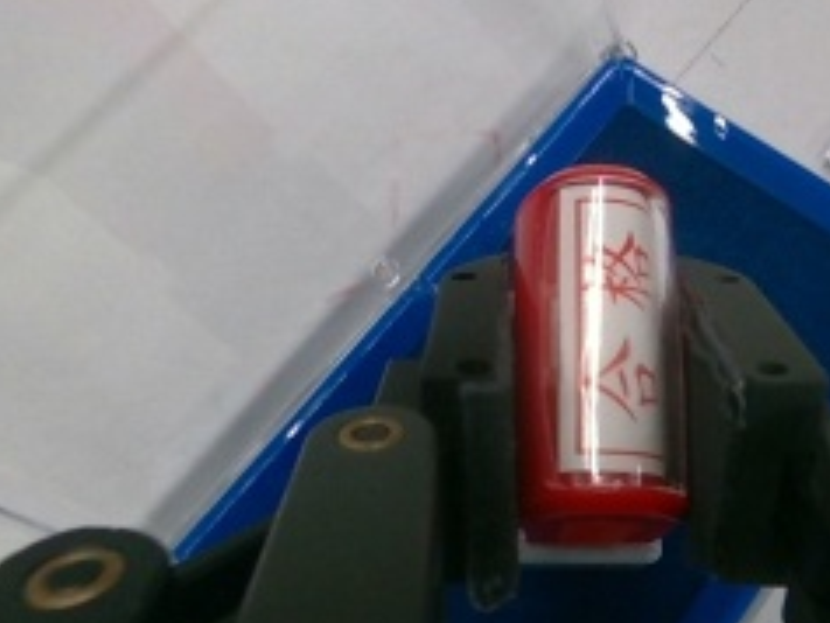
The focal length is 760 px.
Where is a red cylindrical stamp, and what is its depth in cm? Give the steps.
Pixel: (600, 351)
Endpoints: (590, 165), (604, 550)
Size in the image = √((604 − 590)² + (550 − 165)²) = 385 px
True size ≈ 5.3 cm
Depth = focal length × true size ÷ size in the image = 760 × 5.3 ÷ 385 = 10.5 cm
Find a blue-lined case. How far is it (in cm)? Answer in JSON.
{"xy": [772, 239], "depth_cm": 14.5}
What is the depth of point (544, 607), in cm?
12.7
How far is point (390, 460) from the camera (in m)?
0.075
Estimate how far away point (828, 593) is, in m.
0.078
